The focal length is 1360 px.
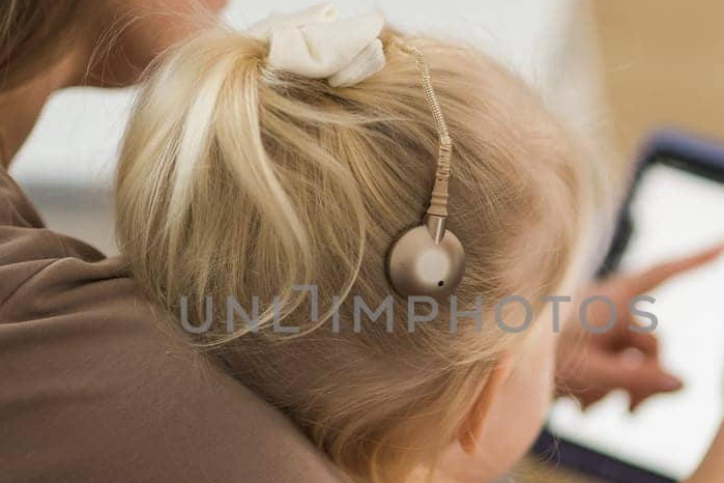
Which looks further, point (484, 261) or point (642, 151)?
point (642, 151)

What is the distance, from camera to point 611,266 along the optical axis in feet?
3.58

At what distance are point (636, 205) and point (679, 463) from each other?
21 cm

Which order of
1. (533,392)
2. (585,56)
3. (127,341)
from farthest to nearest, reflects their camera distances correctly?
1. (585,56)
2. (533,392)
3. (127,341)

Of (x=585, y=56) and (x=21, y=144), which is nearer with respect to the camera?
(x=21, y=144)

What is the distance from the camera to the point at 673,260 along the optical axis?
3.27 feet

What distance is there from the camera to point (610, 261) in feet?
3.58

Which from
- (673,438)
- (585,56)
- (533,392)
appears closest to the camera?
(533,392)

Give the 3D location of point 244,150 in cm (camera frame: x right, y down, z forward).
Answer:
(-5, -4, 63)

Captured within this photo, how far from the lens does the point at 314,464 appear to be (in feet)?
2.02

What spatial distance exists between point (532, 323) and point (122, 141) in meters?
0.24

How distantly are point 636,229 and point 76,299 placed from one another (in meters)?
0.59

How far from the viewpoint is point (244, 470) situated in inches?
23.5

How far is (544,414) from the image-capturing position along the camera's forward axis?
795 millimetres

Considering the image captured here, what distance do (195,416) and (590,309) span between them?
0.45 meters

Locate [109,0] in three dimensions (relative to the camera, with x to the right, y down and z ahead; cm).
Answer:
(-14, -14, 78)

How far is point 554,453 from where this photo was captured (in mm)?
995

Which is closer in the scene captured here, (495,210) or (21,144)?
(495,210)

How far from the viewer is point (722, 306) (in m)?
1.05

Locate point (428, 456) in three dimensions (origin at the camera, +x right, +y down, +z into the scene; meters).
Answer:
(0.04, 0.12, 0.73)

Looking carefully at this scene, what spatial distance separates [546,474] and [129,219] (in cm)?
62

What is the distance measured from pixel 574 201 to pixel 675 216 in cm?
37

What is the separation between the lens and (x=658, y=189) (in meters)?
1.08
